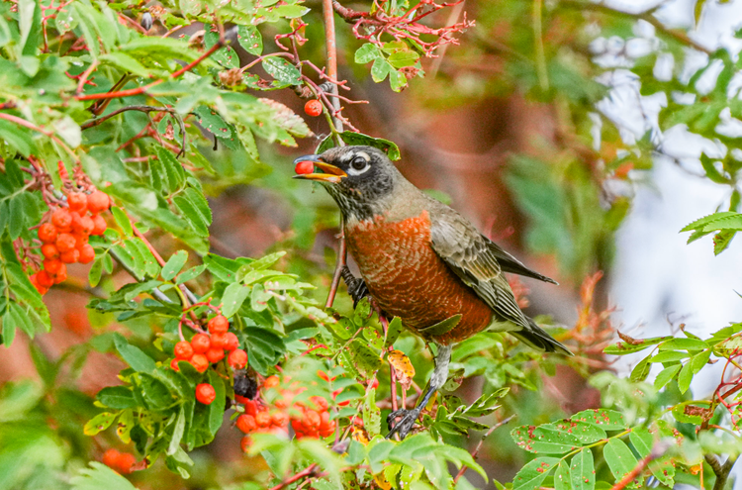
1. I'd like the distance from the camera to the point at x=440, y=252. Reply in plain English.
Relative to the camera, the point at x=440, y=252 sits at a depth of 63.9 cm.
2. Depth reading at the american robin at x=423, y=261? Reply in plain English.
Relative to the camera, the american robin at x=423, y=261 sits at a depth of 63.3 cm.
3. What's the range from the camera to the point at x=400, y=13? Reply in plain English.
The point at x=400, y=13 lies at roughly 52.7 cm from the camera.
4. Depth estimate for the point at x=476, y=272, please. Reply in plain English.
The point at x=476, y=272 sits 66.4 cm from the camera.
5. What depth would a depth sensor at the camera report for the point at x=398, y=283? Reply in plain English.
Looking through the camera, the point at x=398, y=283 is about 61.8 cm away.
